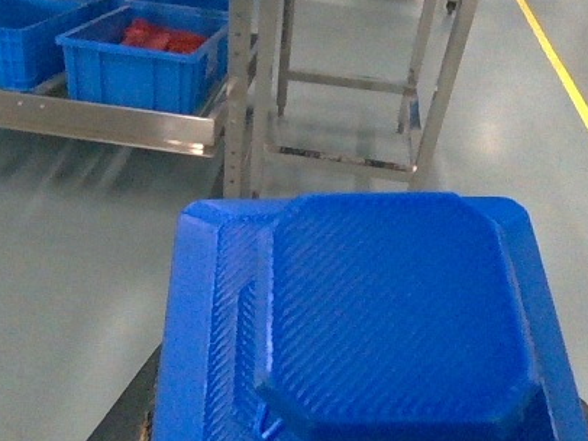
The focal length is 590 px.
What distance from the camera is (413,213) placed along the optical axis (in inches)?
2.74

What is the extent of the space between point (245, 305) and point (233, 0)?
55.46 inches

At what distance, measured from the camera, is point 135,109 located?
144.7 centimetres

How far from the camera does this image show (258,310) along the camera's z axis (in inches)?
2.50

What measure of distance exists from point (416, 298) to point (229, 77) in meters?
1.490

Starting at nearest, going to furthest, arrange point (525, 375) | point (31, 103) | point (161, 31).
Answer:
point (525, 375) < point (31, 103) < point (161, 31)

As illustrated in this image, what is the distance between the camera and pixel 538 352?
0.223 ft

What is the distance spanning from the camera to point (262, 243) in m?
0.067

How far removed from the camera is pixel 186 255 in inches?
2.81

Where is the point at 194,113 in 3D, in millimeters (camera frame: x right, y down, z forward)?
(-251, -271, 1476)

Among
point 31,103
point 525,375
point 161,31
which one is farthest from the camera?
point 161,31

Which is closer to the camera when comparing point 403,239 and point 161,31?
point 403,239

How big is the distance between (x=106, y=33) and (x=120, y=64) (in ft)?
0.897

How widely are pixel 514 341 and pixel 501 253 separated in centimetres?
1.1

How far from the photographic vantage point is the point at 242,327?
0.066 meters

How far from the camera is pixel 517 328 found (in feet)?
0.206

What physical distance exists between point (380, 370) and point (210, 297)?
21 mm

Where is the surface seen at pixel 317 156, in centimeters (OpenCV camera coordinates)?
(6.8, -18.4, 168.8)

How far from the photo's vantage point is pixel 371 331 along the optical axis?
6.3 cm

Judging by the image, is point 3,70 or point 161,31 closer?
point 3,70

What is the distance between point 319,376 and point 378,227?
0.061ft

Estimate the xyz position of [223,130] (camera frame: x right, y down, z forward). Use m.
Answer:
(-0.191, -0.245, 1.592)

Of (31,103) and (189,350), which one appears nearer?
(189,350)
